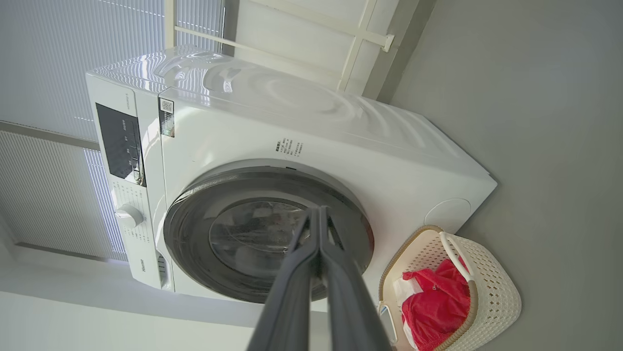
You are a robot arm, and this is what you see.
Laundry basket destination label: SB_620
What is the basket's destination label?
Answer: The basket's destination label is SB_620.
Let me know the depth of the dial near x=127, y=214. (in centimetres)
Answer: Approximately 51.1 cm
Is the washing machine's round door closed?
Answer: Yes, the round door is closed.
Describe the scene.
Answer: The view is turned sideways and shows a white front-loading washing machine standing on a grey floor. A light-coloured basket with red fabric in it sits in front of the machine. Dark gripper fingers reach in from the edge of the view, and there are blinds and white bars behind the machine.
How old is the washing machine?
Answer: Can't tell from the photo.
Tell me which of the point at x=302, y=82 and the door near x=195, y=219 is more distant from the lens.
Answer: The point at x=302, y=82
